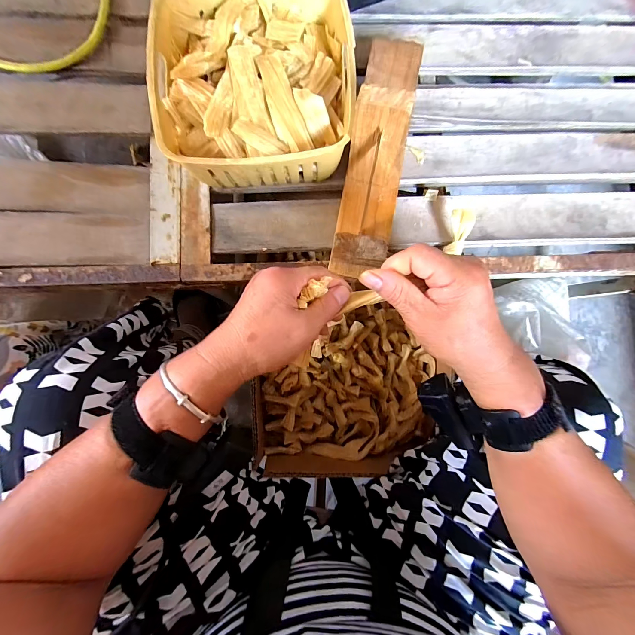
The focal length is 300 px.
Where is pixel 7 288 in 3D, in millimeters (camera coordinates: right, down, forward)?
(-338, -31, 327)

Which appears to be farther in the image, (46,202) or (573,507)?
(46,202)

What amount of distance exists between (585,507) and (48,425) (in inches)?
16.19

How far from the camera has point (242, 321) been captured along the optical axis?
0.704 ft

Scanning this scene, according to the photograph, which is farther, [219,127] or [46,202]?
[46,202]

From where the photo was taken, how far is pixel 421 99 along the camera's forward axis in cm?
35.4

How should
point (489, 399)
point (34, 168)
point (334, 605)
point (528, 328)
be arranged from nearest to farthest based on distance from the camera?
point (489, 399)
point (334, 605)
point (34, 168)
point (528, 328)

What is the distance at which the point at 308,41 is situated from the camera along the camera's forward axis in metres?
0.293

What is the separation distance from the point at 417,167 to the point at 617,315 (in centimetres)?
79.1

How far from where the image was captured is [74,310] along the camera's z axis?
1.592 feet

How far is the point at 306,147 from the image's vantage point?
0.931 feet

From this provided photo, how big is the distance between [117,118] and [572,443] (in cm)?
54.7

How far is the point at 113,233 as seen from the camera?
1.107 ft

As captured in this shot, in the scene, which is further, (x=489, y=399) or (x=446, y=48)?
(x=446, y=48)

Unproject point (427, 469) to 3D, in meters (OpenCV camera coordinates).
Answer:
(0.132, 0.183, 0.362)

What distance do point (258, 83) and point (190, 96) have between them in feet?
0.219

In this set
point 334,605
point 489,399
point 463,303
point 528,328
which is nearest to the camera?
point 463,303

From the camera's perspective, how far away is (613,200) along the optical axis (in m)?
0.358

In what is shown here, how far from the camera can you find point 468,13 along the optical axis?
373 millimetres

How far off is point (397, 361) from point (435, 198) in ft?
0.912

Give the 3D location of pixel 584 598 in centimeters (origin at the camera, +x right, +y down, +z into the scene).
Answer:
(18.9, 19.9, 21.2)

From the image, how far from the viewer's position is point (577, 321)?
2.498 ft

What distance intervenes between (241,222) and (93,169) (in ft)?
0.606
